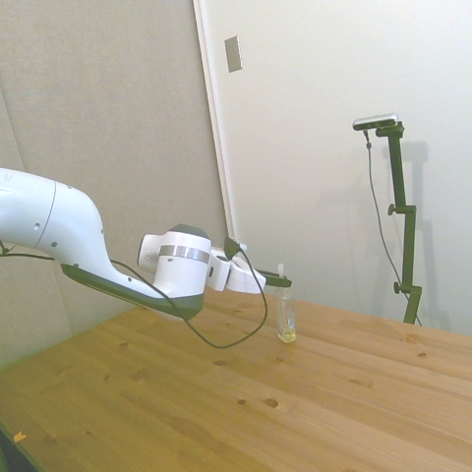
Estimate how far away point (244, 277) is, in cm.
79.2
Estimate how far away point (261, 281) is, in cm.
80.1
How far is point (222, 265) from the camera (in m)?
0.789
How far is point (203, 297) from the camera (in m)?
0.735
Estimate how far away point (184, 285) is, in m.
0.702
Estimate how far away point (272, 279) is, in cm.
89.3
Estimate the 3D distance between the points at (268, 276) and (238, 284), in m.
0.115
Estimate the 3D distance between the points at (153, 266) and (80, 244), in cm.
24.6
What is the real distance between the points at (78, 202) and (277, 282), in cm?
49.6
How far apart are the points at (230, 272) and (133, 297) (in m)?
0.222
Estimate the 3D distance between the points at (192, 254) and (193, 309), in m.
0.100
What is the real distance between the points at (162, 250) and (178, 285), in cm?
8.1
